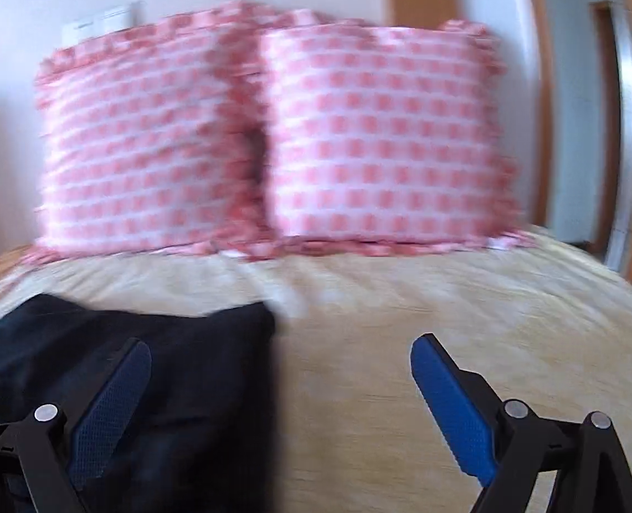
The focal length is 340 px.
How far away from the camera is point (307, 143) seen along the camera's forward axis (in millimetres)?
480

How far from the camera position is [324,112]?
46.2cm

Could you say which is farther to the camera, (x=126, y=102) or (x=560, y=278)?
(x=126, y=102)

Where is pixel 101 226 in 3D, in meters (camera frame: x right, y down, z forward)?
(-0.365, -0.050, 0.501)

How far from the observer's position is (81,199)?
0.49 metres

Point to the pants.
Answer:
(170, 394)

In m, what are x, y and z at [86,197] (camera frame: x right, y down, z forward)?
(-0.396, -0.102, 0.493)

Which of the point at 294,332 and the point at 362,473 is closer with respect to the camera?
the point at 362,473

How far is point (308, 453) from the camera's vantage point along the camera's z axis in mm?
205

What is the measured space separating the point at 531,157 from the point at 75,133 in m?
0.93

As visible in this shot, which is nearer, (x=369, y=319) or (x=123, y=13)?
(x=369, y=319)

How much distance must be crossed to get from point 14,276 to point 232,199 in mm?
462

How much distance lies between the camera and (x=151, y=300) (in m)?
0.40

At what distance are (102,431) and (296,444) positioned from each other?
0.567ft

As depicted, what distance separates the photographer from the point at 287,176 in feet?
1.70

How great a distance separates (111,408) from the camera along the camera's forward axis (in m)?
0.08

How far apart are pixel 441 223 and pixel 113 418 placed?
481 mm

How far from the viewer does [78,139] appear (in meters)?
0.48
